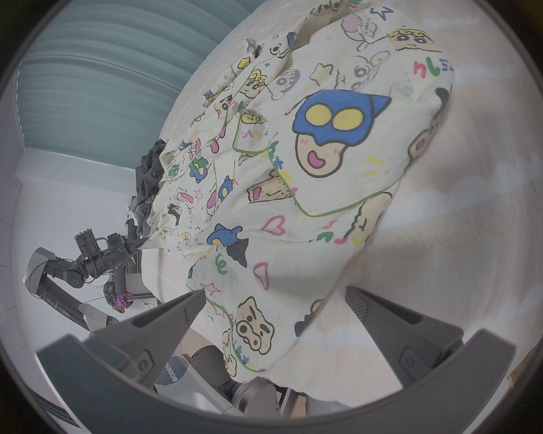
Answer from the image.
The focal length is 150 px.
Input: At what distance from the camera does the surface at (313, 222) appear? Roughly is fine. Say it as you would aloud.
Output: Three inches
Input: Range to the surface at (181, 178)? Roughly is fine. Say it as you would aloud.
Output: Eleven inches
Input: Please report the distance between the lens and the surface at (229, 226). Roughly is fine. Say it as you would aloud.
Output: Five inches
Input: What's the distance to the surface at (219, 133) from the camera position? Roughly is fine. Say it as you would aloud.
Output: Eight inches
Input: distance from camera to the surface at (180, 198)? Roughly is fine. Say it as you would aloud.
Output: Ten inches
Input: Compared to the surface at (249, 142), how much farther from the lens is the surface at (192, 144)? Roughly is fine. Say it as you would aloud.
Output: Five inches
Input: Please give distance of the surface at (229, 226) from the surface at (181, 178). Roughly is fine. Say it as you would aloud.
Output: Nine inches
